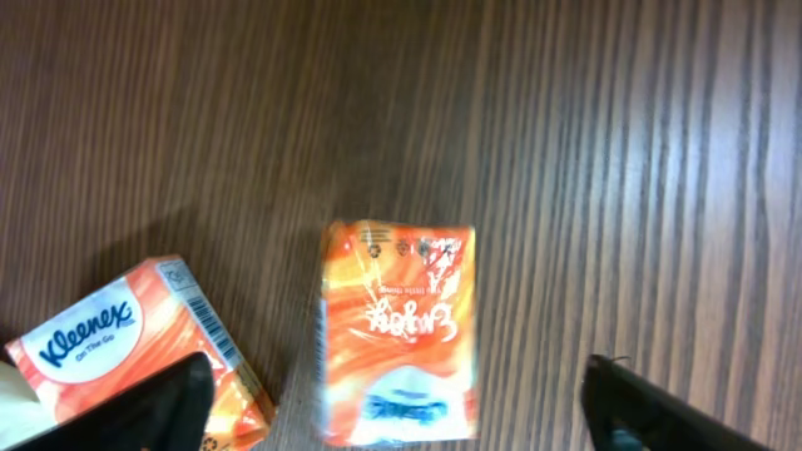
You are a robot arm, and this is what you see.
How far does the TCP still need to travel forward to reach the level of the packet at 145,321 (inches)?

around 1.5 inches

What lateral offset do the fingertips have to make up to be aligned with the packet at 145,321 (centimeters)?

left: 8.4 centimeters

